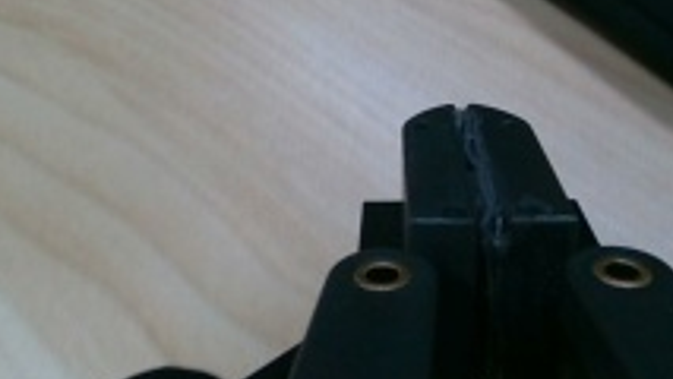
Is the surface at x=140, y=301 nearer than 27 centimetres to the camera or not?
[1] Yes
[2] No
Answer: [1]
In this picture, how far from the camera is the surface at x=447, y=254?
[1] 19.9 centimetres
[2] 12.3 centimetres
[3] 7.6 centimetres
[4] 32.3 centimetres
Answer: [3]
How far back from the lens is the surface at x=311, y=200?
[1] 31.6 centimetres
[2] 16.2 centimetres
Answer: [2]
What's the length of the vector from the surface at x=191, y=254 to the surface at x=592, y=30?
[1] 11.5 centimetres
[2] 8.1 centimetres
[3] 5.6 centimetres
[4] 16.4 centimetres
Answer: [1]
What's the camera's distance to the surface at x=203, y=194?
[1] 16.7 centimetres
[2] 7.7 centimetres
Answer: [1]
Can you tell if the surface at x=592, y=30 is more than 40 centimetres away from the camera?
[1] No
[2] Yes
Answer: [1]
